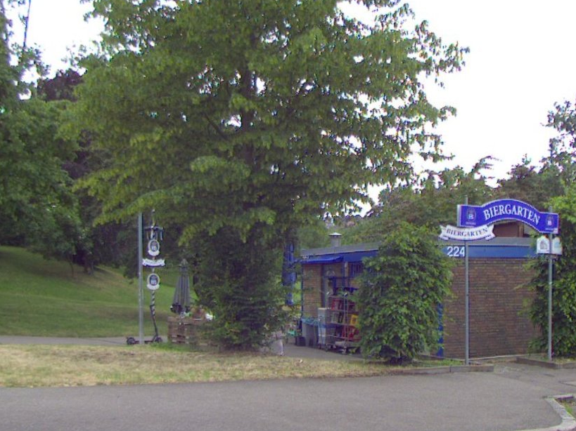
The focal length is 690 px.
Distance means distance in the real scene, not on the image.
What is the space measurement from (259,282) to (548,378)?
517 centimetres

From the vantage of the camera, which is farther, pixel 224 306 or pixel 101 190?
pixel 101 190

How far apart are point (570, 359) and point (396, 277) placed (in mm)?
4286

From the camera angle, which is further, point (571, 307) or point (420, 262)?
point (571, 307)

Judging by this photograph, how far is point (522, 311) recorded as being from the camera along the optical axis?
14.2 metres

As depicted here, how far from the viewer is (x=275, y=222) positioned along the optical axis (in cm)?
1466

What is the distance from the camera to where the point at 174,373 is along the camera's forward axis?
930 centimetres

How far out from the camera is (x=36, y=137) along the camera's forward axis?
67.5 ft

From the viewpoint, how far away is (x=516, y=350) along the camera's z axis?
54.4 ft

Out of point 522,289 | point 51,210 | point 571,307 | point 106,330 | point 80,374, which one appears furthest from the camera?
point 51,210

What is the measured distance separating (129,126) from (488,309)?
30.7 feet

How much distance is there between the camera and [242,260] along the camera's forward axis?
12.5 meters

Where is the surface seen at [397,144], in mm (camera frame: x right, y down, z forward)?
(1870, -1169, 12121)

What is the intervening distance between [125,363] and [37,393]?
2929mm

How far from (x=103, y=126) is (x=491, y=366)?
8414 mm

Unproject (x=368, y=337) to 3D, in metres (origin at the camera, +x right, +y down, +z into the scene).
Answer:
(1.36, 1.99, 11.58)

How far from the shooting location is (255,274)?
1289 centimetres

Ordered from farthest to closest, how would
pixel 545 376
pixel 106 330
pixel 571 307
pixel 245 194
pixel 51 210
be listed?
pixel 51 210
pixel 106 330
pixel 571 307
pixel 245 194
pixel 545 376

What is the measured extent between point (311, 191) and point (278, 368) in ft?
9.51

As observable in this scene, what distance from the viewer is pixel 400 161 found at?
11.2m

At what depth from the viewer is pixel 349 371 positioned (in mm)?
10443

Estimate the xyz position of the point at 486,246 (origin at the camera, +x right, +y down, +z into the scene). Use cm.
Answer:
(469, 71, 1644)

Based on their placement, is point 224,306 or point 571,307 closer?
point 224,306
